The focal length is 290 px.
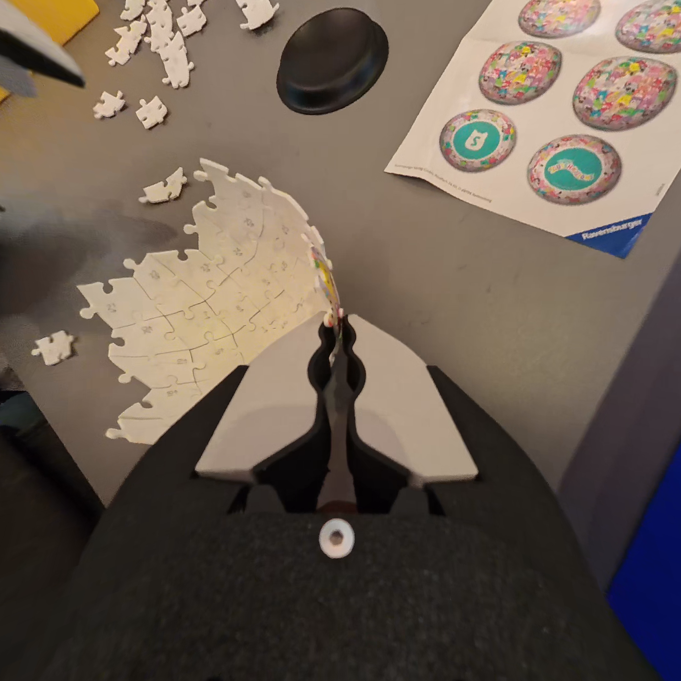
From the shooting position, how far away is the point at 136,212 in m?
0.251

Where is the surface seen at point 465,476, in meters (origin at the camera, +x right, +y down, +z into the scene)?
(0.028, 0.030, 0.063)

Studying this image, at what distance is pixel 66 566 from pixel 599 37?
1.691 feet

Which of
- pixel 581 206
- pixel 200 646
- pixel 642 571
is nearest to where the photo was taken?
pixel 200 646

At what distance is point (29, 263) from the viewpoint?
27.4 cm

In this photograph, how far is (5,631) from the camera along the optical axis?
6.97 inches

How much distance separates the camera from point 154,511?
56 mm

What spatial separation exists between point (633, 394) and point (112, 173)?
42.2 centimetres

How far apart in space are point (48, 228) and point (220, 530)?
375 mm

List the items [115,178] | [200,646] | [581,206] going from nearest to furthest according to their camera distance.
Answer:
1. [200,646]
2. [581,206]
3. [115,178]

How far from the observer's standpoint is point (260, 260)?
167 mm

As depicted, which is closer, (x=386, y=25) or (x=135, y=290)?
(x=135, y=290)

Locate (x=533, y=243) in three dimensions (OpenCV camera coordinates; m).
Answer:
(0.110, -0.055, 0.163)

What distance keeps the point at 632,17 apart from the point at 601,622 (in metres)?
0.304

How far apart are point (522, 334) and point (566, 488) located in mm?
77

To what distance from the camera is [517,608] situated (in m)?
0.042

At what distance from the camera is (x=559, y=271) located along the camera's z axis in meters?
0.156

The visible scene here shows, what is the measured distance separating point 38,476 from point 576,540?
0.390m

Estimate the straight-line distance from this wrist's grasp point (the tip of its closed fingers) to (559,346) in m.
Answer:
0.116

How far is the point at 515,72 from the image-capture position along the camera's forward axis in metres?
0.185

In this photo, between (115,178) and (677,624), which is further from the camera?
(115,178)

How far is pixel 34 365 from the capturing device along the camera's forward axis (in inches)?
9.64

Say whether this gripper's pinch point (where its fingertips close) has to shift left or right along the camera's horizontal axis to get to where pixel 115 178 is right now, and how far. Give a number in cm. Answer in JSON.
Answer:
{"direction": "left", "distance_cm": 21.0}

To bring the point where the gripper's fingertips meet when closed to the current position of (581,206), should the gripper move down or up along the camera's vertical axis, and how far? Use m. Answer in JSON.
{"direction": "up", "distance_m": 0.064}

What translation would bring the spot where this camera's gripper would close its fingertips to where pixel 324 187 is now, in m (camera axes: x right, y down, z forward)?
(-0.011, -0.100, 0.064)

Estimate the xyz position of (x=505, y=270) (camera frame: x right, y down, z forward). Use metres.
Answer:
(0.095, -0.040, 0.164)

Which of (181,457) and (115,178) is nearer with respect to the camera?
(181,457)
